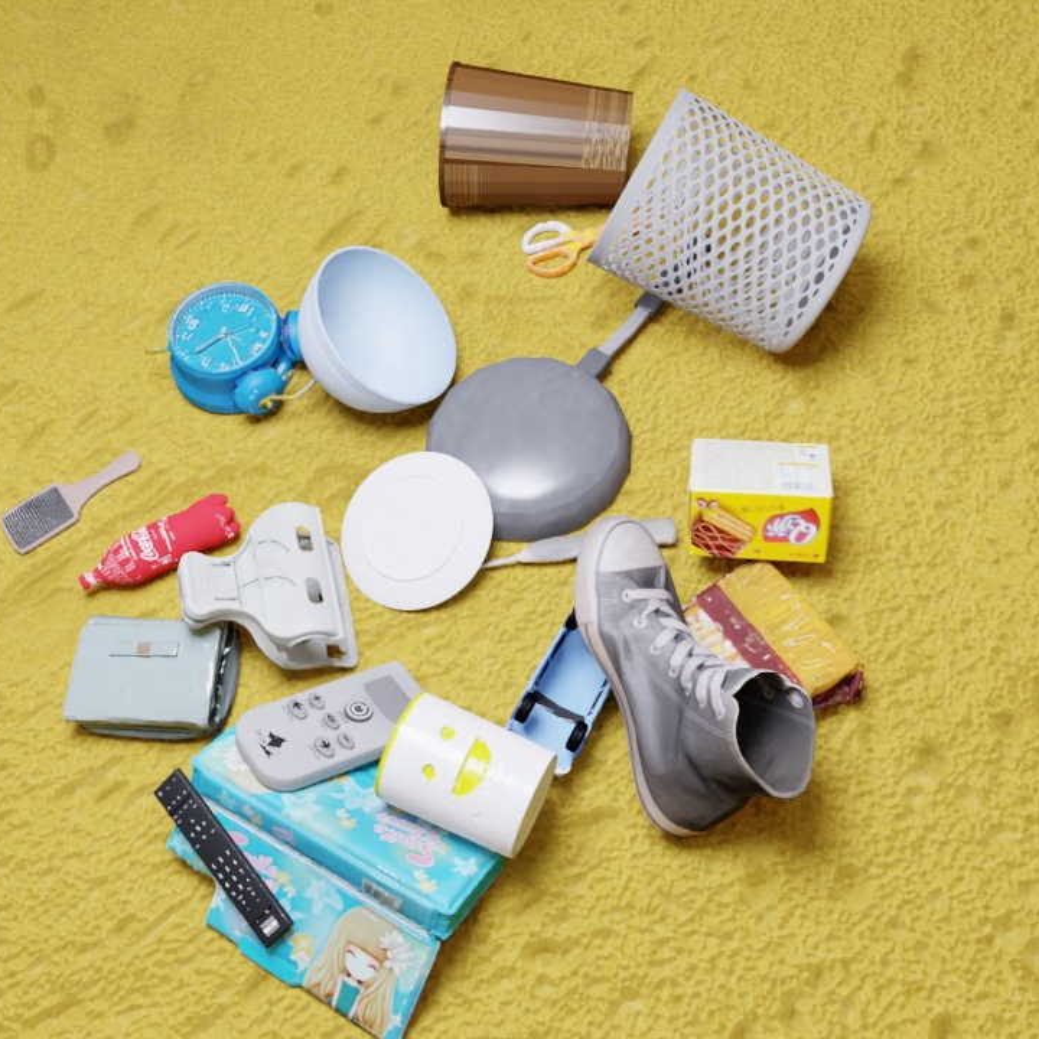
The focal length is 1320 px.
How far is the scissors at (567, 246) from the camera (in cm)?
123.7
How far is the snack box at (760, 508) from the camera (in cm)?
102.9
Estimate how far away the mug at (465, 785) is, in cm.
93.1
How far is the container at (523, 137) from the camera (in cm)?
123.3
